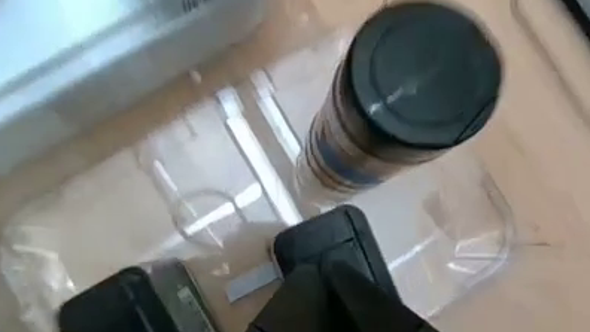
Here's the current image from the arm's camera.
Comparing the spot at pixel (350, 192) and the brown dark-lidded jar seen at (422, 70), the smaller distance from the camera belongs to the brown dark-lidded jar seen at (422, 70).
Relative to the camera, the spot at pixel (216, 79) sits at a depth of 25 cm.
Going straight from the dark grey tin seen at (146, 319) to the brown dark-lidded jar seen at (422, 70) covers 11 cm.
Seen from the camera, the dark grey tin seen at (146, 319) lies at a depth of 14 cm.
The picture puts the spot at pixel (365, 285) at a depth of 9 cm.
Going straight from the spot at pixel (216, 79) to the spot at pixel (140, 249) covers 9 cm.
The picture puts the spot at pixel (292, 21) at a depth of 25 cm.
